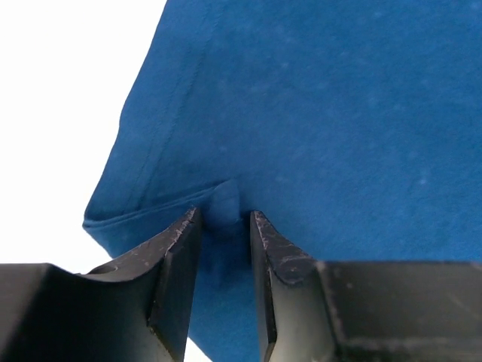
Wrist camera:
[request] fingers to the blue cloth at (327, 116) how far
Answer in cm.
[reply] 6.8 cm
